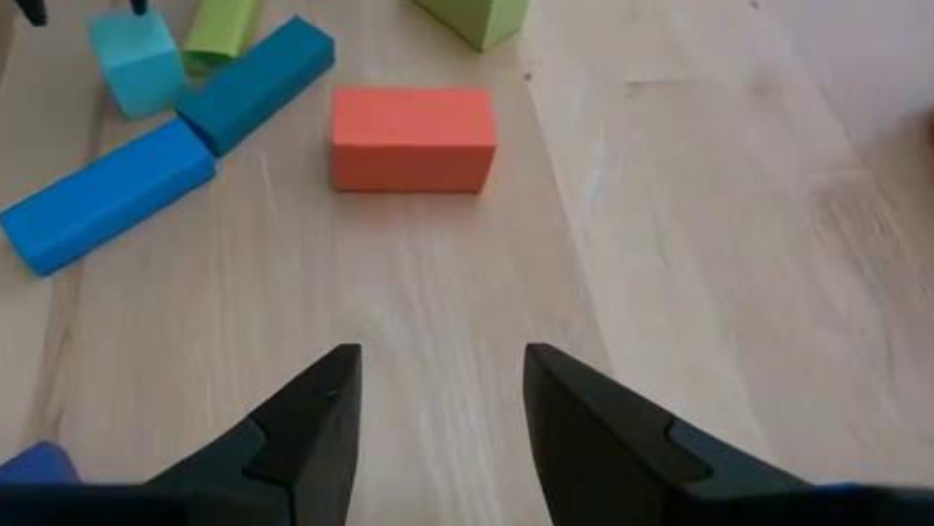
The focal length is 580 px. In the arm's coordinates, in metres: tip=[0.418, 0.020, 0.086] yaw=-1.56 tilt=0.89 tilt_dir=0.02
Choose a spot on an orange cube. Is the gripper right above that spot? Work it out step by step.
Orange cube: pixel (414, 135)
Going straight down, the gripper lands at: (423, 466)
Error right in the image ≈ -0.002 m
Error up in the image ≈ 0.110 m
Image right, in the arm's axes = (cos(yaw), sin(yaw)) = (cos(-1.56), sin(-1.56)) = (0.011, -1.000)
Image up, in the arm's axes = (-sin(yaw), cos(yaw)) = (1.000, 0.011)
Move = error right × image right + error up × image up = -0.002 × (0.011, -1.000) + 0.110 × (1.000, 0.011) = (0.110, 0.003) m
Goal = tip + move = (0.418, 0.020) + (0.110, 0.003) = (0.528, 0.023) m
Length of the move = √(0.110² + 0.003²) = 0.110 m
Lined up (within 0.02 m)? 0.110 ≥ 0.02, so no
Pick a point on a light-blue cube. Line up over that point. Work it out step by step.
Light-blue cube: pixel (131, 40)
Going straight down, the gripper lands at: (423, 466)
Error right in the image ≈ -0.112 m
Error up in the image ≈ 0.152 m
Image right, in the arm's axes = (cos(yaw), sin(yaw)) = (cos(-1.56), sin(-1.56)) = (0.011, -1.000)
Image up, in the arm's axes = (-sin(yaw), cos(yaw)) = (1.000, 0.011)
Move = error right × image right + error up × image up = -0.112 × (0.011, -1.000) + 0.152 × (1.000, 0.011) = (0.151, 0.114) m
Goal = tip + move = (0.418, 0.020) + (0.151, 0.114) = (0.569, 0.134) m
Length of the move = √(0.151² + 0.114²) = 0.189 m
Lined up already (within 0.02 m)? 0.189 ≥ 0.02, so no
